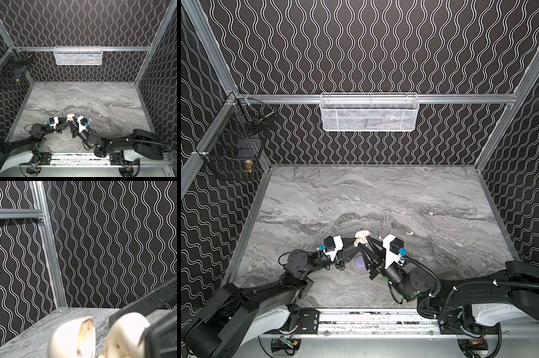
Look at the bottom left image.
The front-to-back separation from the small cream stemmed earbud at column 126, row 335 back to the surface at column 1, row 338 is 672 mm.
Judging by eye, the surface at column 20, row 245 is 843 mm from the camera.
From the surface at column 45, row 320 to the small cream stemmed earbud at column 126, row 335 it is 792 mm.
